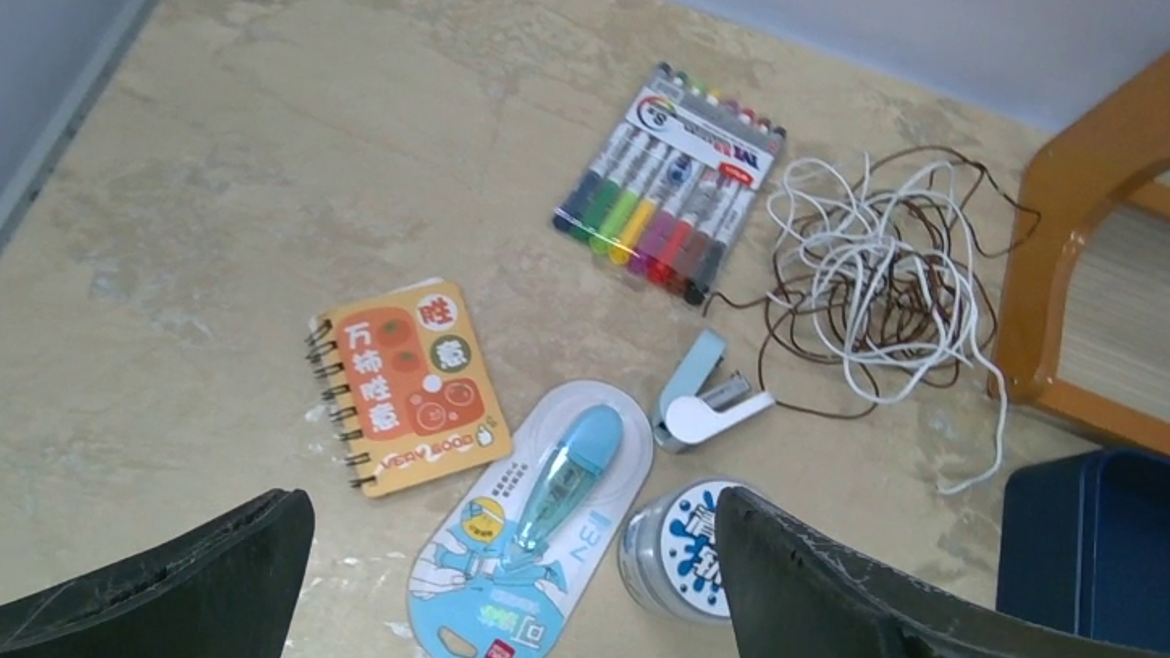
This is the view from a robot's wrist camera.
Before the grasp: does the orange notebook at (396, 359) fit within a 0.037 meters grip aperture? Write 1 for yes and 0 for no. 0
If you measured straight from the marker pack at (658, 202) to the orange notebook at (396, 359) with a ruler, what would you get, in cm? 18.0 centimeters
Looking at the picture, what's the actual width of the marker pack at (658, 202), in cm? 9.8 centimeters
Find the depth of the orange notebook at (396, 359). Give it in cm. 37.0 centimeters
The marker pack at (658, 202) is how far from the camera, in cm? 41.5 centimeters
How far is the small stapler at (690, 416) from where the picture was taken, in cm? 36.3 centimeters
